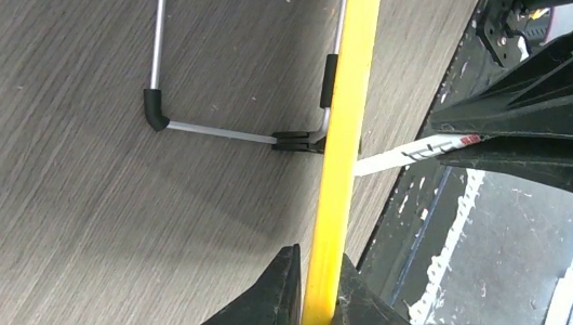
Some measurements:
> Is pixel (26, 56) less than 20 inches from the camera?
yep
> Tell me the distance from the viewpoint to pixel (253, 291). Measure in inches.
About 4.0 inches from the camera.
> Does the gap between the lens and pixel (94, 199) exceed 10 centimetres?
yep
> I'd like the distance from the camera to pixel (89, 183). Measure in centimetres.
Estimated at 27.9 centimetres.
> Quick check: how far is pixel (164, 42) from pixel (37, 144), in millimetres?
97 millimetres or so.
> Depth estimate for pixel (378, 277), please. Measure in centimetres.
Its depth is about 44.0 centimetres.
